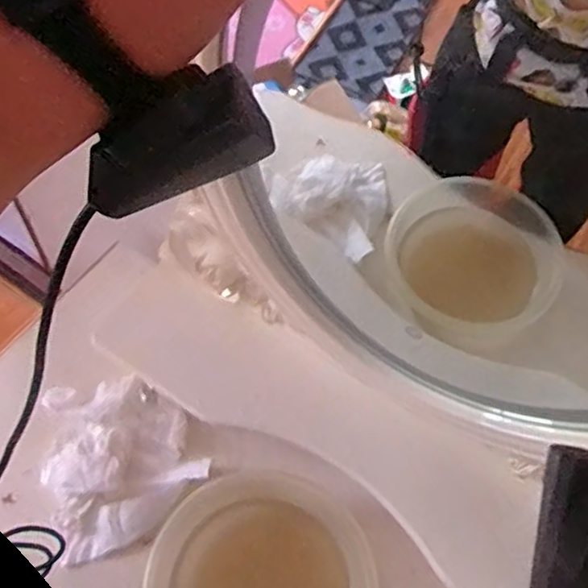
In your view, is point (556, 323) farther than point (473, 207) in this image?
No

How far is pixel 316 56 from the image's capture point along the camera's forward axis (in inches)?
83.30

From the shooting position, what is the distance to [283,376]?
2.581ft

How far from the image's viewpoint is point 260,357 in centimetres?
80.4

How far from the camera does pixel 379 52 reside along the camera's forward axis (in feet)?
6.95

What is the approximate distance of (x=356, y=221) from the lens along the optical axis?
3.190 ft

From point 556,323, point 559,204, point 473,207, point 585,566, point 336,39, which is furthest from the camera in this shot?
point 336,39

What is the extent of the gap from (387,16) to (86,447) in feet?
6.18

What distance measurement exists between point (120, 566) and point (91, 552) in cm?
4.8

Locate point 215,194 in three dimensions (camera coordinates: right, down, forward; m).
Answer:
(-0.082, -0.103, 0.644)

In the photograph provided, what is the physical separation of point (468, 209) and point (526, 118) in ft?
0.83

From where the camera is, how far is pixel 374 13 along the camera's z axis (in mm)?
2166

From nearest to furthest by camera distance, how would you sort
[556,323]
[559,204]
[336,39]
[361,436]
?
[361,436]
[556,323]
[559,204]
[336,39]

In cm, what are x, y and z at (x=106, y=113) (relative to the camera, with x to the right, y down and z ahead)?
(-6.3, -6.0, 20.8)

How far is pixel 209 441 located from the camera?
2.758ft

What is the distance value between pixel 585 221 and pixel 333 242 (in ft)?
1.45

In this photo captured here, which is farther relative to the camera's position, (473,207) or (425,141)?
(425,141)

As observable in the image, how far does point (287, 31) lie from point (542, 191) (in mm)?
1403

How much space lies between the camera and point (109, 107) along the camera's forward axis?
206mm

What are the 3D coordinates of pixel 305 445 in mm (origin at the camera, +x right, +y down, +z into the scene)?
(14, 187, 766)

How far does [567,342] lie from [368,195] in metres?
0.37

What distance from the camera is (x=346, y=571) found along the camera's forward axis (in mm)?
747

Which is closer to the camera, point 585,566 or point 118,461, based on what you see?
point 585,566
